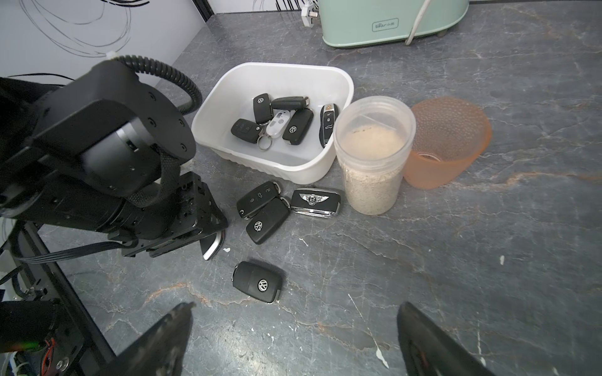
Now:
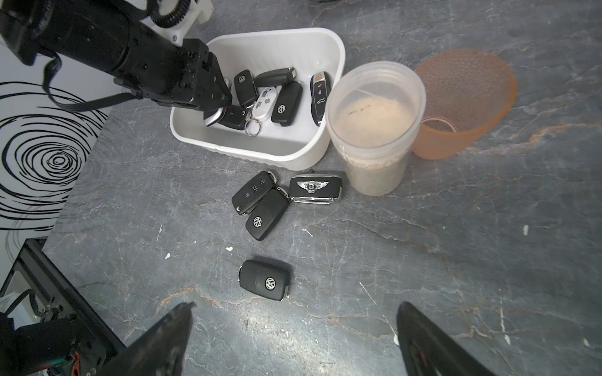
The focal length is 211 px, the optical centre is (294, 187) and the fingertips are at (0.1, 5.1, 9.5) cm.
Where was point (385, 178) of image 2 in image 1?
[379, 195]
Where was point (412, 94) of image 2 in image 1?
[405, 124]
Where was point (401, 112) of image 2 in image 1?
[396, 137]
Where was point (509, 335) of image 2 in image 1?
[485, 358]
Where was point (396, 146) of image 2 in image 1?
[390, 161]
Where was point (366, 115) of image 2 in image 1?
[367, 135]
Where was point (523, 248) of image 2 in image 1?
[499, 277]
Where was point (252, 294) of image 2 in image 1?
[243, 294]
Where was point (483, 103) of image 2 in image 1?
[466, 144]
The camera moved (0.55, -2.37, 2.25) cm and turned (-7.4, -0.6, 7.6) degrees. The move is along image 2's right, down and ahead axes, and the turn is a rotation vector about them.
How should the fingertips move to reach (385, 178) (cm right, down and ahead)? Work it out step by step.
Same point in image 1: (379, 195)
Lens distortion: small
Without the rotation = (379, 195) rotated by (7.4, 0.6, -7.6) degrees = (381, 156)
Parallax in y = 156 - 178 = -22 px
Pixels from centre = 156 - 187 = -31 px
Depth = (focal length * move down - pixels from centre * move ahead) / parallax = (211 * (-2.37) - (-31) * 2.25) / (-22) = (-500.07 - (-69.75)) / (-22) = -430.32 / (-22) = 19.6 cm
Right of the camera = (x - centre x) * depth / focal length = (385 - 294) * 19.6 / 211 = 8.5 cm
Down from the camera = (y - centre y) * depth / focal length = (178 - 187) * 19.6 / 211 = -0.8 cm
From the fingertips = (right, down, depth) - fingertips = (8.5, -0.8, 19.6) - (0.1, 5.1, 9.5) = (8.4, -5.9, 10.1) cm
Is that point where the fingertips would close? no
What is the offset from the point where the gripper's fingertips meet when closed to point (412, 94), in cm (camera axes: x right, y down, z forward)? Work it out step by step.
Same point in image 1: (405, 124)
Lens distortion: small
Without the rotation = (405, 124) rotated by (7.4, 0.6, -7.6) degrees = (402, 77)
Parallax in y = 77 - 94 = -17 px
Pixels from centre = 77 - 187 = -110 px
Depth = (focal length * move down - pixels from centre * move ahead) / parallax = (211 * (-2.37) - (-110) * 2.25) / (-17) = (-500.07 - (-247.5)) / (-17) = -252.57 / (-17) = 14.9 cm
Right of the camera: about 8.4 cm
Down from the camera: about -6.1 cm
From the fingertips = (right, down, depth) - fingertips = (8.4, -6.1, 14.9) - (0.1, 5.1, 9.5) = (8.3, -11.2, 5.4) cm
Is that point where the fingertips would close? no
